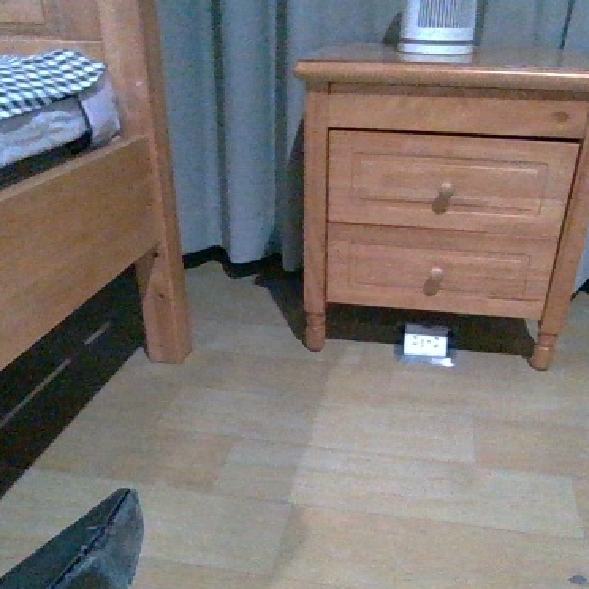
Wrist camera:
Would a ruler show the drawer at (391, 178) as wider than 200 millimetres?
No
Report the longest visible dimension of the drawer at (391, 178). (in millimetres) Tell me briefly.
Maybe 369 millimetres.
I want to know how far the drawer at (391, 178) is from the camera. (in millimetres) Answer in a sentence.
The camera is 992 millimetres from the drawer at (391, 178).
